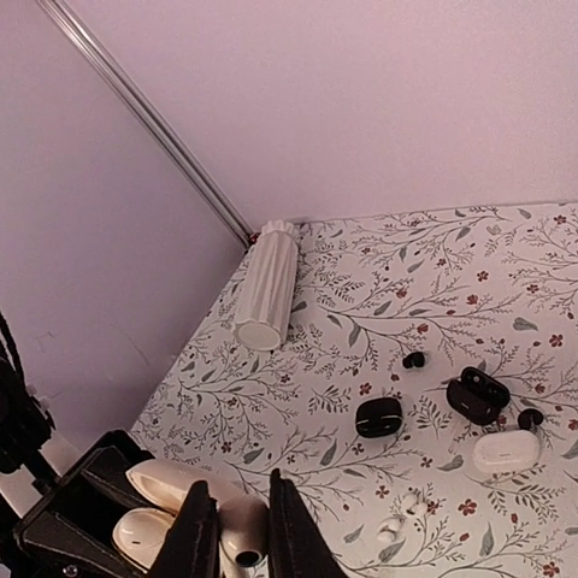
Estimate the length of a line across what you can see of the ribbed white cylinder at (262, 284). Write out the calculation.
Actual size ≈ 7.7 cm
Edges: (243, 281), (292, 289)
Size in the image = √((292 - 243)² + (289 - 281)²) = 50 px
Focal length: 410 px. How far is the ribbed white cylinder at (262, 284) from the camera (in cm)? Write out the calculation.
Depth = focal length · actual size / size in the image = 410 · 7.7 / 50 = 63.1 cm
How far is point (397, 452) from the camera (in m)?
0.39
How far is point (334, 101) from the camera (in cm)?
55.8
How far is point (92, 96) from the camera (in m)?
0.70
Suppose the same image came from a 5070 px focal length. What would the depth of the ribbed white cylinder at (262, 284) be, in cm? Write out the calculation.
Depth = focal length · actual size / size in the image = 5070 · 7.7 / 50 = 780.8 cm
